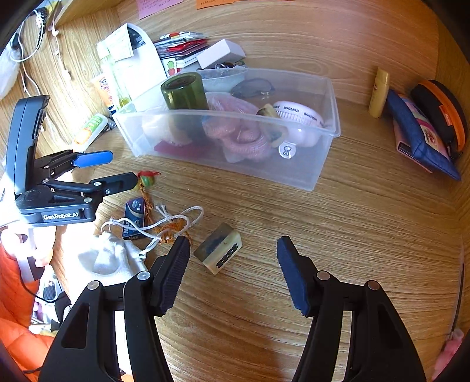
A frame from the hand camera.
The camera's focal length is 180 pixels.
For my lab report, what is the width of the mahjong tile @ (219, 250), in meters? 0.034 m.
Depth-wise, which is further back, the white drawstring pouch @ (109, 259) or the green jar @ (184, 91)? The green jar.
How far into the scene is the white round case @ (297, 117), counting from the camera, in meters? 0.156 m.
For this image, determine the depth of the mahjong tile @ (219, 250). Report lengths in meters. 0.122 m.
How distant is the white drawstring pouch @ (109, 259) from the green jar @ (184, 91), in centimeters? 15.2 cm.
